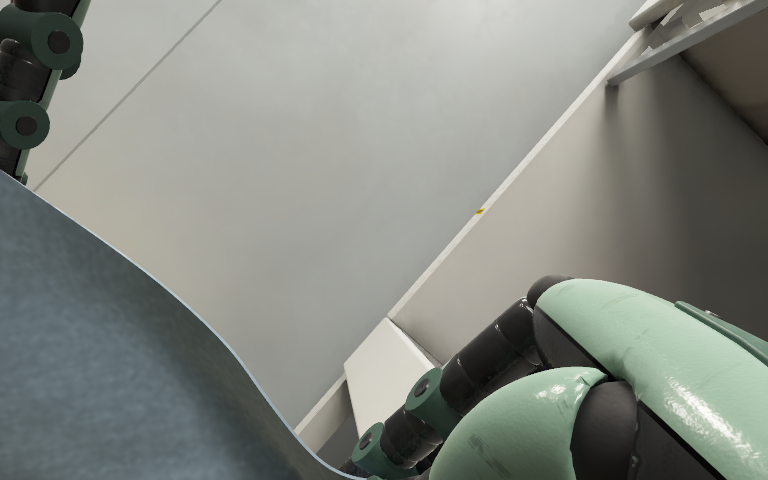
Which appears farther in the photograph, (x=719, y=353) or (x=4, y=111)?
(x=4, y=111)

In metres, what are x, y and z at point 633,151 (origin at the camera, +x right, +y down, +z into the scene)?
(0.381, -0.135, 0.822)

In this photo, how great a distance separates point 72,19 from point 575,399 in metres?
0.138

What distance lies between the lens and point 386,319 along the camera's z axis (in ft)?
2.596

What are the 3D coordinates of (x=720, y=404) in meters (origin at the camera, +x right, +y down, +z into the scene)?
(0.038, 0.019, 0.061)

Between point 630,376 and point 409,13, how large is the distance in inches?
35.66

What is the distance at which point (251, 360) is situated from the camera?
85.9 cm

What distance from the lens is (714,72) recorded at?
810 millimetres

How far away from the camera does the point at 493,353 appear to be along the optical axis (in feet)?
0.396

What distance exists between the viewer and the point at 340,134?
876 millimetres

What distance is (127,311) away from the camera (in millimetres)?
133

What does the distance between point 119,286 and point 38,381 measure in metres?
0.029

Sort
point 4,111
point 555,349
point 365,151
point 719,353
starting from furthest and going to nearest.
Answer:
point 365,151
point 4,111
point 555,349
point 719,353

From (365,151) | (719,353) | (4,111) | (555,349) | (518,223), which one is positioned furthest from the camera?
(365,151)

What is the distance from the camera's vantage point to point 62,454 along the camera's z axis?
131 mm

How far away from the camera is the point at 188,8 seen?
33.27 inches

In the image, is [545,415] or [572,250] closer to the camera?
[545,415]

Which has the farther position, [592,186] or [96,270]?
[592,186]

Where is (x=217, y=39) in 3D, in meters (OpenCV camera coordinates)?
(-0.264, -0.317, 0.851)

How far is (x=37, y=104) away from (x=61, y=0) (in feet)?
0.082

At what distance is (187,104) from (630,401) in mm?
878

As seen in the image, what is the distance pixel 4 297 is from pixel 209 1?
0.841m

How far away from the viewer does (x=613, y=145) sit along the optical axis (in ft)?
2.683
